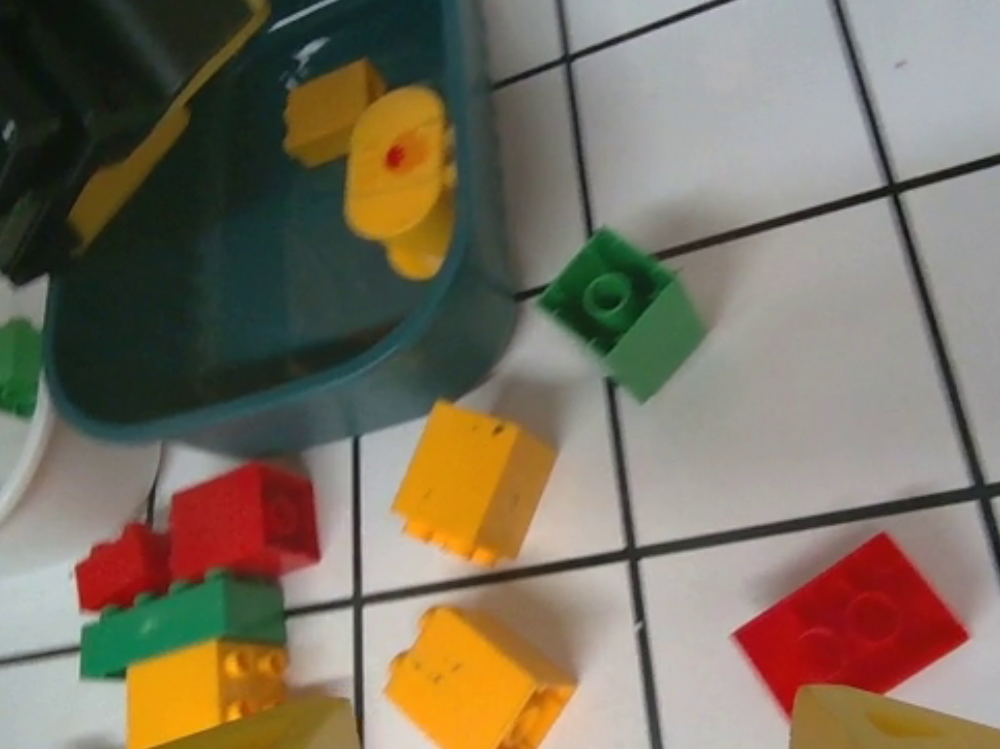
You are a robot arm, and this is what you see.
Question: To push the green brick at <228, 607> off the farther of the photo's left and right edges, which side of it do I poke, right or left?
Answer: left

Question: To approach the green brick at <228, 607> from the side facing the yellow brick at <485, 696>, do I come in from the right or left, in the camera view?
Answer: right

